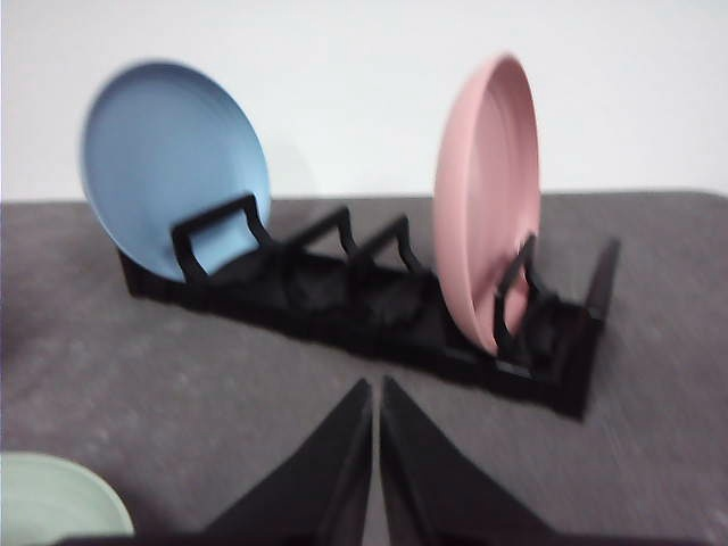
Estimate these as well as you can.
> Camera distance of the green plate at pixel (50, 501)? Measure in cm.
26.2 cm
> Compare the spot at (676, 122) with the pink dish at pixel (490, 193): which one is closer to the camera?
the pink dish at pixel (490, 193)
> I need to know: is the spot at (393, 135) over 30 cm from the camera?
yes
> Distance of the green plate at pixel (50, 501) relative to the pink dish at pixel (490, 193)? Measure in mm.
334 mm
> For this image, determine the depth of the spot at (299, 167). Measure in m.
0.731 m
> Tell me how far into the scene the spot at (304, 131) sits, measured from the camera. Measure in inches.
27.9 in
